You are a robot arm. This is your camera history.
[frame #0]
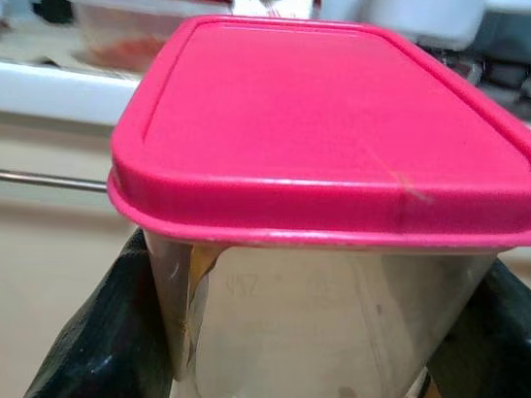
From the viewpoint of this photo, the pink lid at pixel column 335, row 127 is 6.4 cm away.
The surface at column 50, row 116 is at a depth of 30.2 cm.
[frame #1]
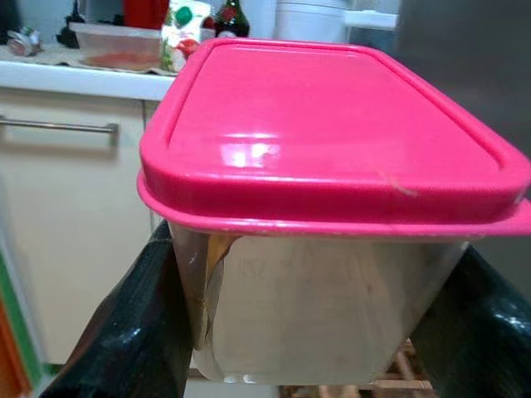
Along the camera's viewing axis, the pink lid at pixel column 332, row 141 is 6.3 cm out.
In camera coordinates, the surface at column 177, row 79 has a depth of 8.3 cm.
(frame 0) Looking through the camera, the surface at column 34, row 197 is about 34.3 cm away.
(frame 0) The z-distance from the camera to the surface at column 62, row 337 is 6.0 cm.
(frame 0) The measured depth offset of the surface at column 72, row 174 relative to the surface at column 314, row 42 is 23.0 cm.
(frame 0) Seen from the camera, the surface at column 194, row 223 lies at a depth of 5.4 cm.
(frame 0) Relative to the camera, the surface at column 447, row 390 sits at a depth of 7.6 cm.
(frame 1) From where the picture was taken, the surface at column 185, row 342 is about 7.6 cm away.
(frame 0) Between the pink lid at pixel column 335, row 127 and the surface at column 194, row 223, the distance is 2.8 cm.
